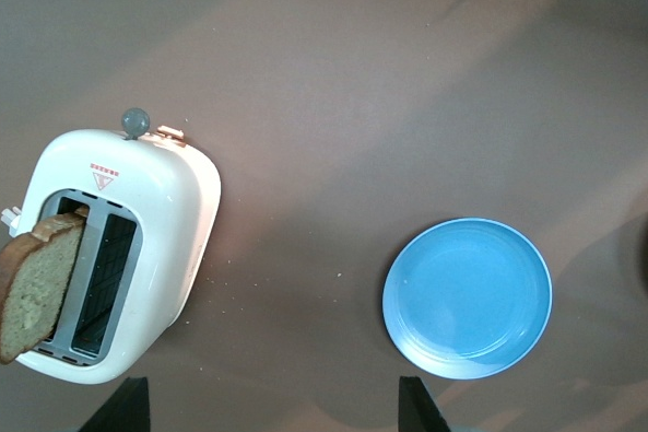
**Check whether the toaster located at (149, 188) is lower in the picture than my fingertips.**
No.

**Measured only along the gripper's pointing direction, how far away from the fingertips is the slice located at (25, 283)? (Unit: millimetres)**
Approx. 141 mm.

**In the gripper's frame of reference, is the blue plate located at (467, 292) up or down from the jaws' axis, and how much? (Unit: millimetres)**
Shift 51 mm down.

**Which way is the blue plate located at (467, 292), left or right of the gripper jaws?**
For the blue plate located at (467, 292), it's right.

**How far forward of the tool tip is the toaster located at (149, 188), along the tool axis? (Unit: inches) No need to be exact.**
The toaster located at (149, 188) is 7 in ahead.

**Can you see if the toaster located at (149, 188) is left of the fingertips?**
Yes.

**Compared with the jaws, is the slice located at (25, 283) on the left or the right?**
My answer: left.

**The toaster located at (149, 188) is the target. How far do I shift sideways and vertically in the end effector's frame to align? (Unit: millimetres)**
It's 114 mm left and 76 mm up in the gripper's frame.

